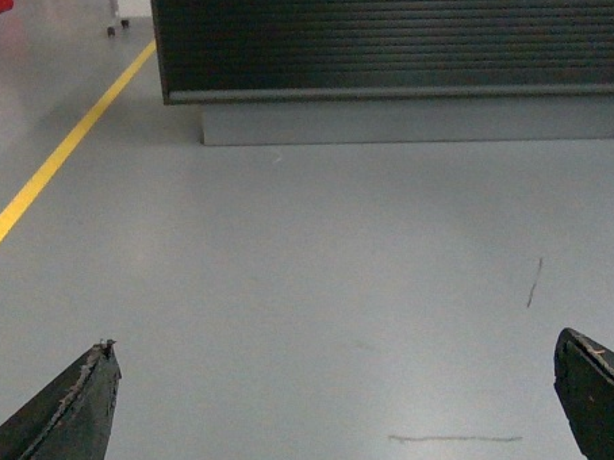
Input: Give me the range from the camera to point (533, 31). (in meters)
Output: 1.42 meters
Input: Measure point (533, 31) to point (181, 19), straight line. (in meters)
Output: 0.91 meters
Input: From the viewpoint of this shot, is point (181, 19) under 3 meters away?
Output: Yep
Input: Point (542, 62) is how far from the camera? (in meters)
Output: 1.46 meters
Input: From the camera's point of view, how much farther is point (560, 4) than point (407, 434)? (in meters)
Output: 0.63 meters
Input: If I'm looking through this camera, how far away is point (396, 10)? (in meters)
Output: 1.38 meters
